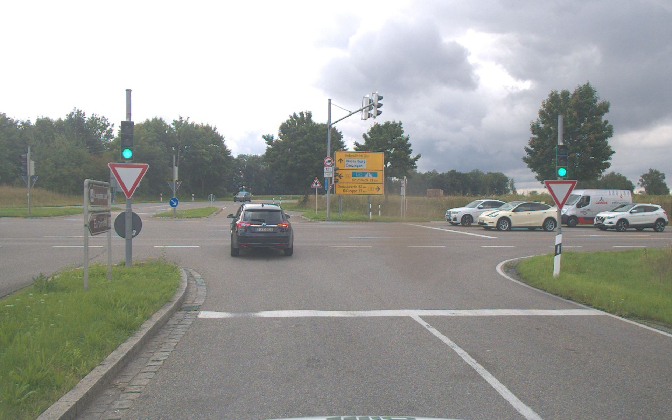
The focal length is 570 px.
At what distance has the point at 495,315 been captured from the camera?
27.6 ft

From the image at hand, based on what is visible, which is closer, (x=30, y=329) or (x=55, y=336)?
(x=55, y=336)

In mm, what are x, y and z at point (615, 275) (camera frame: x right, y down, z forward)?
(6651, 1585, 13697)

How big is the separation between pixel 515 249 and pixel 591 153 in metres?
32.1

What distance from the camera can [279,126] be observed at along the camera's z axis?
68.6 m

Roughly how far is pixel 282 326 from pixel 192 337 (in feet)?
4.07

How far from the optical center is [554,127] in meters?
49.8

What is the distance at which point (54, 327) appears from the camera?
19.5 ft

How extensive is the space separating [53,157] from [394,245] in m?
51.4

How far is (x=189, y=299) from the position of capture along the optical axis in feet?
30.8

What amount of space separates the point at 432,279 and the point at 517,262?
4934mm

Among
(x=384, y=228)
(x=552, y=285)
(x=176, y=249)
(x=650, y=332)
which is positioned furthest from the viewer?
(x=384, y=228)

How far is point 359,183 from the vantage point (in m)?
38.2

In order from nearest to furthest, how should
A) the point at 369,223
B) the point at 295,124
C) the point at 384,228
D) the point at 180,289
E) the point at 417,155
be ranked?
the point at 180,289 < the point at 384,228 < the point at 369,223 < the point at 417,155 < the point at 295,124

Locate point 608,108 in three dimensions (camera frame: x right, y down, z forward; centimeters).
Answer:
(2307, -810, 4886)

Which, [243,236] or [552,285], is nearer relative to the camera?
[552,285]

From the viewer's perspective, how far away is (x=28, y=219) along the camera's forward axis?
31.6m

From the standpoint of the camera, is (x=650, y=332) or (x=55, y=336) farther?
(x=650, y=332)

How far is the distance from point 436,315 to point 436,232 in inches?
800

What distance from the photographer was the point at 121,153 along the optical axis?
69.8 m

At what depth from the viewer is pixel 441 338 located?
22.3 ft

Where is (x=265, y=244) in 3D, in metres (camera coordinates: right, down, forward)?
(-2.07, 0.99, 15.35)

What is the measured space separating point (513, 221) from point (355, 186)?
11187 millimetres
